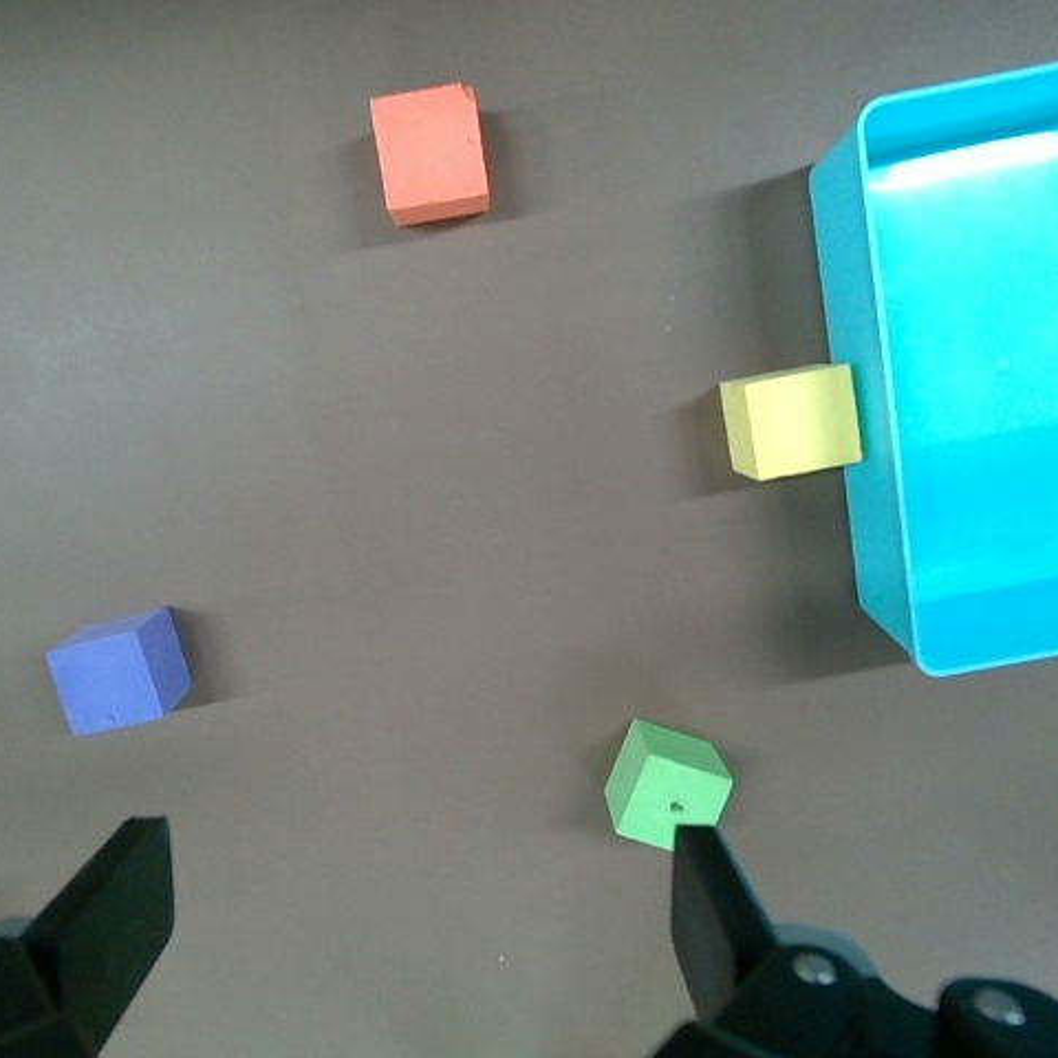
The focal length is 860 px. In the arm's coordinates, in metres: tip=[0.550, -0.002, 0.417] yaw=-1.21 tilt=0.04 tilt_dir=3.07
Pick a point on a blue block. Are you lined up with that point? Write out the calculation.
Blue block: pixel (120, 673)
Going straight down, the gripper lands at: (475, 523)
Offset right in the image ≈ -0.225 m
Offset up in the image ≈ -0.084 m
Image right, in the arm's axes = (cos(yaw), sin(yaw)) = (cos(-1.21), sin(-1.21)) = (0.353, -0.936)
Image up, in the arm's axes = (-sin(yaw), cos(yaw)) = (0.936, 0.353)
Move = offset right × image right + offset up × image up = -0.225 × (0.353, -0.936) + (-0.084) × (0.936, 0.353) = (-0.158, 0.181) m
Goal = tip + move = (0.550, -0.002) + (-0.158, 0.181) = (0.392, 0.179) m
Length of the move = √((-0.158)² + 0.181²) = 0.240 m
Lined up (within 0.02 m)? 0.240 ≥ 0.02, so no
